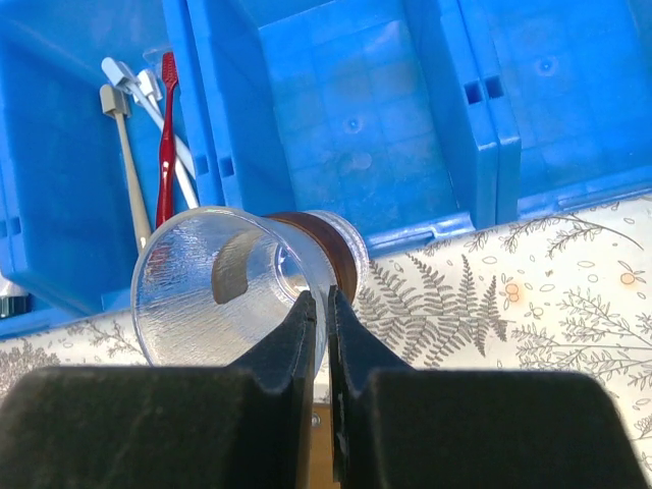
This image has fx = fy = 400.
- What's the range from the camera to the spot at 384,306?
- About 320 millimetres.
- What's the range from the camera to the spot at 23,132?
- About 283 millimetres.
- What's the range from the camera to the spot at 139,325?
- About 159 millimetres.
- What's the range from the camera to the spot at 594,97?
- About 293 millimetres.
- What's the range from the camera to the spot at 529,151?
- About 301 millimetres.
- What's the range from the camera to the spot at 12,253?
- About 263 millimetres.
- Report the depth value at the spot at 586,317.
- About 289 millimetres.
